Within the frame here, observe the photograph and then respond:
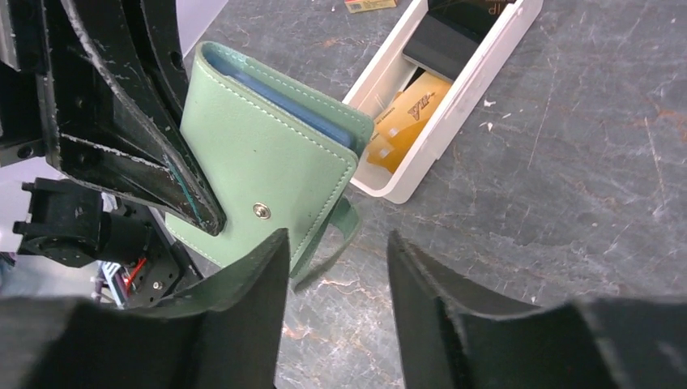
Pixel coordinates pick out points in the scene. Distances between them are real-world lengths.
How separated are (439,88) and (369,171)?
10.8 cm

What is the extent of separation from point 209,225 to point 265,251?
6.7cm

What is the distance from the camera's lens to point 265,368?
10.1cm

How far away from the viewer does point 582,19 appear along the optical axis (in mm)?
327

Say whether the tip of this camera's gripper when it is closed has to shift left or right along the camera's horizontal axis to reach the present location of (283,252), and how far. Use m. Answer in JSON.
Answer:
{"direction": "left", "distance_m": 0.020}

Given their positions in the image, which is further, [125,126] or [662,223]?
[662,223]

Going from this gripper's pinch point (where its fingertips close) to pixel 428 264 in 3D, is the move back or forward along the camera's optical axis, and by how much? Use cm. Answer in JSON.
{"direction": "back", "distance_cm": 4.7}

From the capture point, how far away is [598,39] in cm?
31.6

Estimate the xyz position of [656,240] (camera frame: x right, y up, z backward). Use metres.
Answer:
(0.230, -0.033, -0.253)

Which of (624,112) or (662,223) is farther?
(624,112)

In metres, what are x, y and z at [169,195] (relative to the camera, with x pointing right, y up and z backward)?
(-0.083, 0.000, -0.168)

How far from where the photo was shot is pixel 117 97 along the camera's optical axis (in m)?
0.154

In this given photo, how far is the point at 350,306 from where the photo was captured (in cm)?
33.9

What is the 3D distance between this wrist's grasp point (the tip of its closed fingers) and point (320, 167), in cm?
3.3

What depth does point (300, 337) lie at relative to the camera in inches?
13.82

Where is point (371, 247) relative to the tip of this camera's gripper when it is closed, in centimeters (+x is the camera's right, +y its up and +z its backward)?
(3.1, -3.5, -19.9)

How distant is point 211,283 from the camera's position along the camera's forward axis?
0.291 feet

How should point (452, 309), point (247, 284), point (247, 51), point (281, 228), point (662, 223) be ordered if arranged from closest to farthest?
point (452, 309)
point (247, 284)
point (281, 228)
point (662, 223)
point (247, 51)

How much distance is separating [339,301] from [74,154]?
252mm

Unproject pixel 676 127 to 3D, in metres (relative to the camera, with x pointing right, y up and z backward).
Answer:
(0.259, 0.053, -0.270)

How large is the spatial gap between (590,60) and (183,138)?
0.347 meters

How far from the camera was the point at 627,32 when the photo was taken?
307 mm

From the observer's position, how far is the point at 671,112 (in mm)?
274

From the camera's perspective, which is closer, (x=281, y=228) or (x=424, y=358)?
(x=424, y=358)

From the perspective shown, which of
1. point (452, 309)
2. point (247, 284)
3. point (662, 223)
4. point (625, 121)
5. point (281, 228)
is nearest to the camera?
point (452, 309)

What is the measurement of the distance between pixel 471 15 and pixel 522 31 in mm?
52

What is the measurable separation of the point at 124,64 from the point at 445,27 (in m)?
0.305
